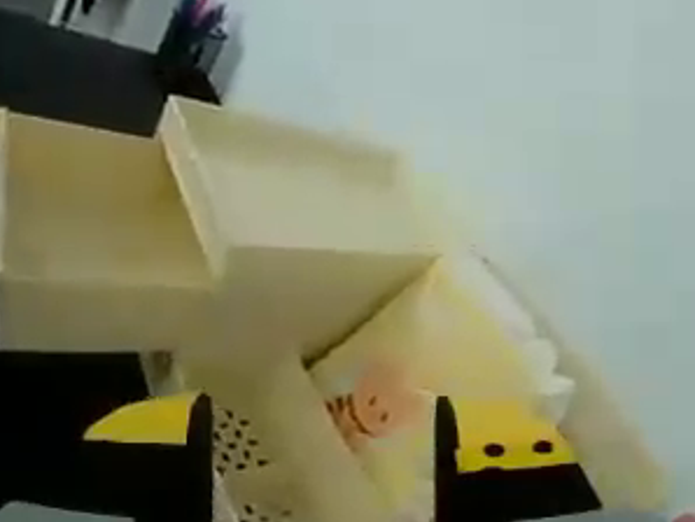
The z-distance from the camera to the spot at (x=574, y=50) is 31.3 cm.
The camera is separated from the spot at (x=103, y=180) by 26.9 cm.
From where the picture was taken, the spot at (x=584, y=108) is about 31.1 cm away.
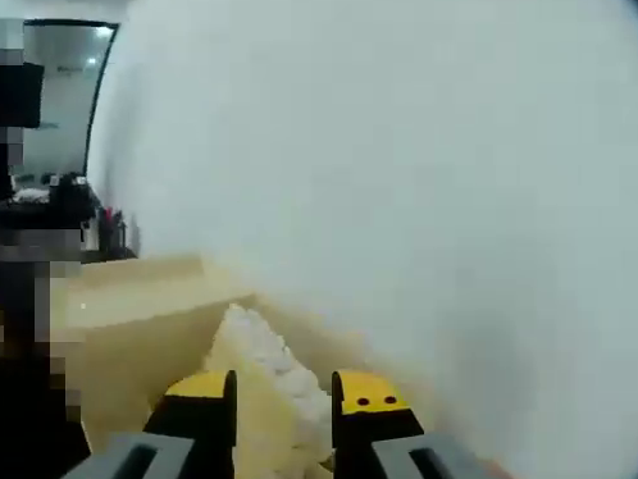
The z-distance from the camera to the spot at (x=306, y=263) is 24.5 cm.
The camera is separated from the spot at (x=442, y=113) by 16.0 cm.
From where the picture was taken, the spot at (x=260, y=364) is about 16.4 cm away.
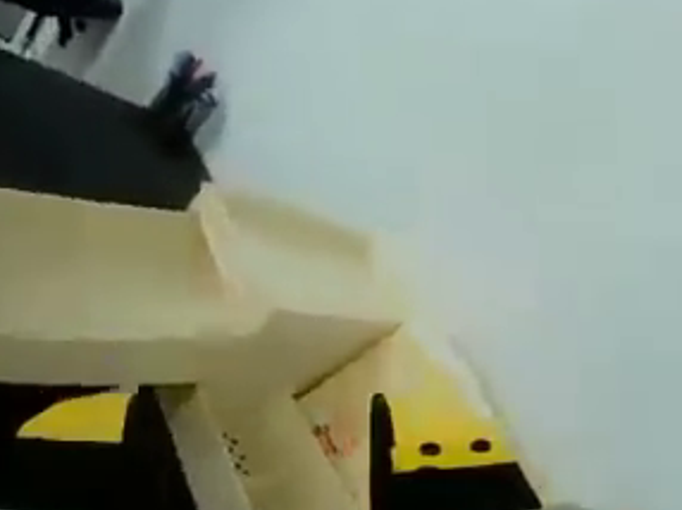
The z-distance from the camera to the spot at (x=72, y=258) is 29.0 cm.
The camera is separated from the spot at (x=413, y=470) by 8.6 cm.
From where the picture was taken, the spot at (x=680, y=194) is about 35.2 cm away.
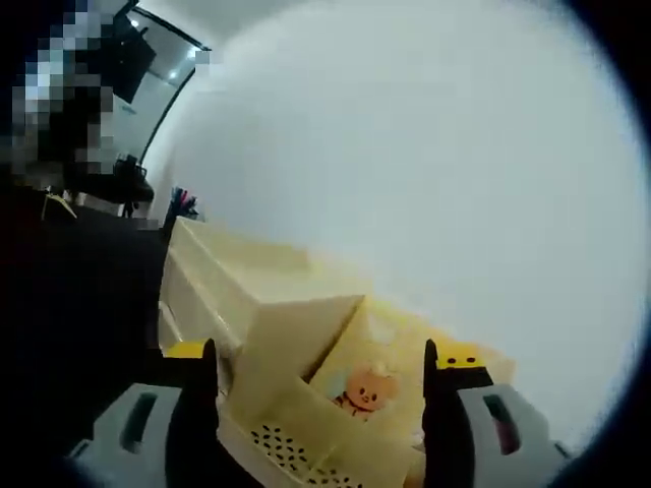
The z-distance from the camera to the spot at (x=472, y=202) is 22.7 cm.
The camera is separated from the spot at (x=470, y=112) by 23.1 cm.
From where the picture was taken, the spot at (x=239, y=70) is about 70.8 cm away.
